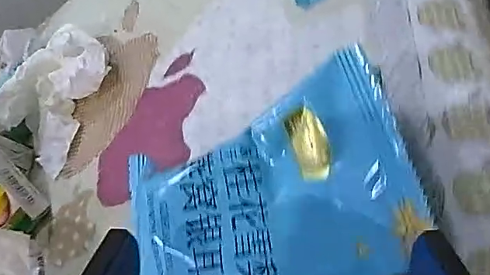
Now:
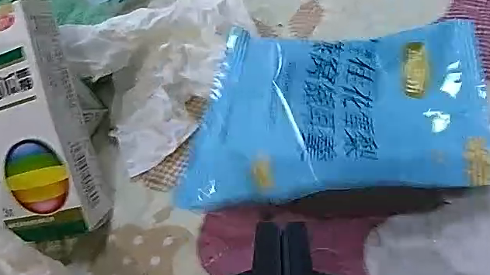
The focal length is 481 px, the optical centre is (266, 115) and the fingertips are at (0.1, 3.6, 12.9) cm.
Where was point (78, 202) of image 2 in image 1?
[18, 205]
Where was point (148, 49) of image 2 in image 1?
[35, 92]
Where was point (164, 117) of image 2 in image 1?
[56, 128]
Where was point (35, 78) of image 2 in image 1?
out of view
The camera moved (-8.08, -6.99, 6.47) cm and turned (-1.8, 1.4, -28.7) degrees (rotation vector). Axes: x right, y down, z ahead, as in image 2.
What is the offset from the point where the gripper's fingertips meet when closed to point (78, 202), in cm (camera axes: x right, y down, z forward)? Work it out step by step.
Same point in image 1: (18, 205)
Lens distortion: too large to triangulate
Depth by eye ≈ 18.6 cm
Right of the camera ≈ -7.8 cm
Down from the camera ≈ 3.6 cm
Offset = (right, down, depth) − fingertips = (-7.8, 3.6, 18.6) − (0.1, 3.6, 12.9) = (-7.9, 0.0, 5.7) cm
Between the fingers? no
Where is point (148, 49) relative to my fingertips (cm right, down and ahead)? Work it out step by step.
Same point in image 1: (35, 92)
Lens distortion: too large to triangulate
Depth by eye ≈ 23.8 cm
Right of the camera ≈ -6.0 cm
Down from the camera ≈ -3.4 cm
Offset = (right, down, depth) − fingertips = (-6.0, -3.4, 23.8) − (0.1, 3.6, 12.9) = (-6.1, -7.0, 10.9) cm
Between the fingers? no
